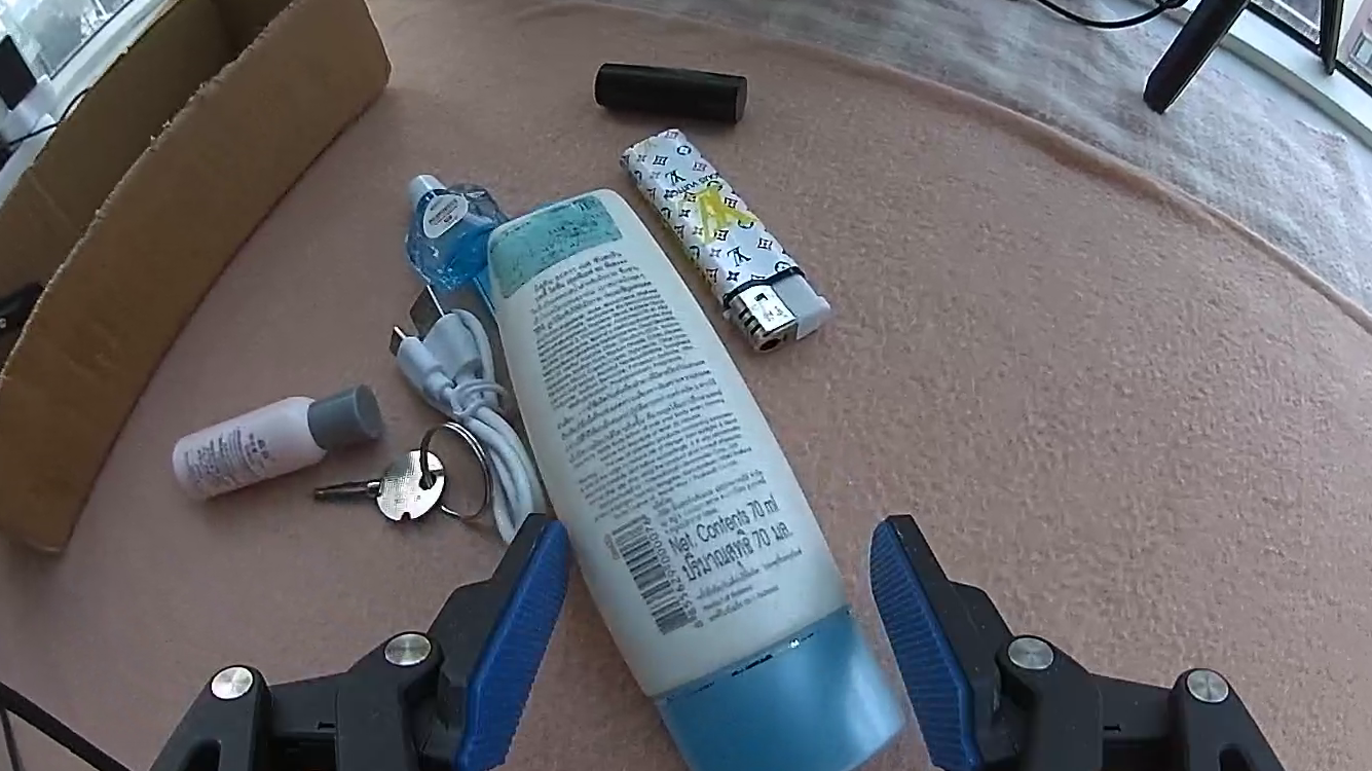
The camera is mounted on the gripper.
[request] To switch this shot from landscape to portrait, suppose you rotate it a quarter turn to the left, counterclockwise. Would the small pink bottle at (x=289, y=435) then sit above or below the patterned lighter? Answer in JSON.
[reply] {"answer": "below"}
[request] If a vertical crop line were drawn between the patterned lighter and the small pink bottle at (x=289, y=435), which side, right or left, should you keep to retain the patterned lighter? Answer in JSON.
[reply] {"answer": "right"}
